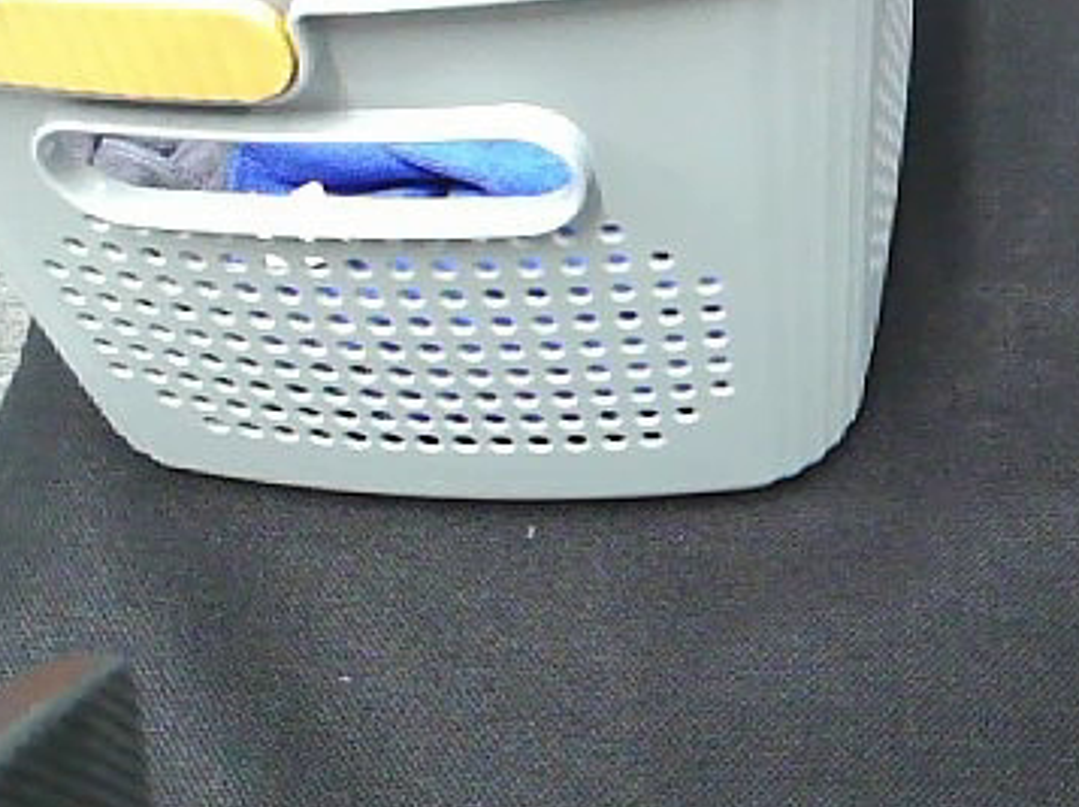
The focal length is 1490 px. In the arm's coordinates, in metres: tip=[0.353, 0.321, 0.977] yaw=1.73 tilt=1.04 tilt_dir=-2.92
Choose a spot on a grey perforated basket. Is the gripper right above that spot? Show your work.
Grey perforated basket: at (463, 330)
Spot straight below the gripper: below the image
Error right in the image ≈ -0.078 m
Error up in the image ≈ 0.184 m
Image right, in the arm's axes = (cos(yaw), sin(yaw)) = (cos(1.73), sin(1.73)) = (-0.159, 0.987)
Image up, in the arm's axes = (-sin(yaw), cos(yaw)) = (-0.987, -0.159)
Move = error right × image right + error up × image up = -0.078 × (-0.159, 0.987) + 0.184 × (-0.987, -0.159) = (-0.169, -0.106) m
Target = tip + move = (0.353, 0.321) + (-0.169, -0.106) = (0.184, 0.215) m
Distance to move = √((-0.169)² + (-0.106)²) = 0.199 m
Lined up (within 0.02 m)? 0.199 ≥ 0.02, so no
